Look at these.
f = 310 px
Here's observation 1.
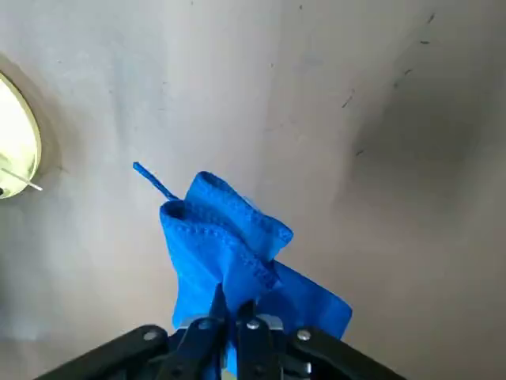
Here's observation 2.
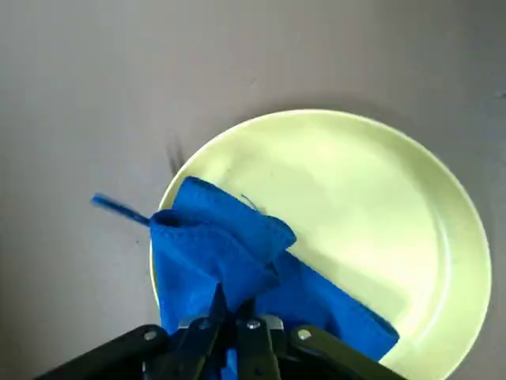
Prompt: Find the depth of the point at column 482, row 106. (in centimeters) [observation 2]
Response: 15.6 cm

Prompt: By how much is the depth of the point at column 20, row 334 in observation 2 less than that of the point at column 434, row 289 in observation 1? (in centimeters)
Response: 15.8 cm

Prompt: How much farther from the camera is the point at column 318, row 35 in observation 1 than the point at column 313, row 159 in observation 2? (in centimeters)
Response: 12.0 cm

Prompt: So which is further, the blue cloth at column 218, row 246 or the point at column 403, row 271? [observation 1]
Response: the point at column 403, row 271

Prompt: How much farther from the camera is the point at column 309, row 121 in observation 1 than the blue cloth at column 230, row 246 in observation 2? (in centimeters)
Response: 18.7 cm

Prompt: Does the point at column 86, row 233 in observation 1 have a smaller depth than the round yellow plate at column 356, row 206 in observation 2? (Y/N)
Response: N

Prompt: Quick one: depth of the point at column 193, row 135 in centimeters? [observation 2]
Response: 18.7 cm

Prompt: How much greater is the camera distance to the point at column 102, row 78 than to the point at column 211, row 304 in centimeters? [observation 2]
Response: 6.2 cm

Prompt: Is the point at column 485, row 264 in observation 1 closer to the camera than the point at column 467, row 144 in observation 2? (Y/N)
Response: N

